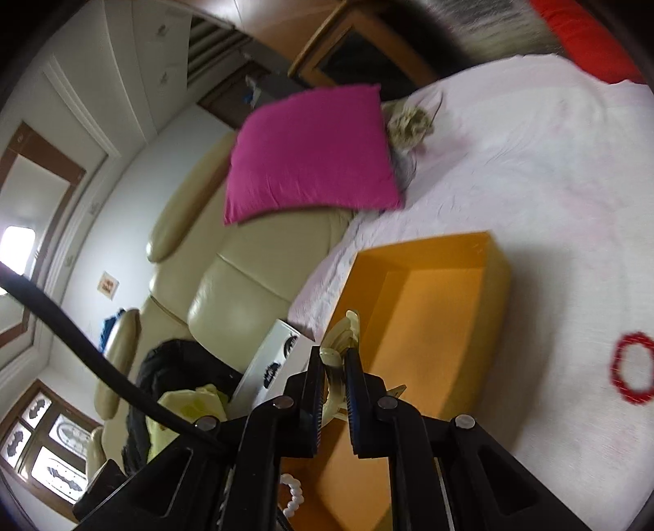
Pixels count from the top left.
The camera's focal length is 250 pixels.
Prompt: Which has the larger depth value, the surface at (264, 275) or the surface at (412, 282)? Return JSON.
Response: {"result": "surface at (264, 275)"}

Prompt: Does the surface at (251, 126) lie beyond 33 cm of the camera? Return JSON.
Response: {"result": true}

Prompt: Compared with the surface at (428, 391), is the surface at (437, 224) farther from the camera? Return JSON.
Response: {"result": true}

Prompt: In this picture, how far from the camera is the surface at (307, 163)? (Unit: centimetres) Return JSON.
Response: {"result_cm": 44.8}

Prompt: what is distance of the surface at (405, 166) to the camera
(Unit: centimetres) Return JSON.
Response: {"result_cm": 51.1}

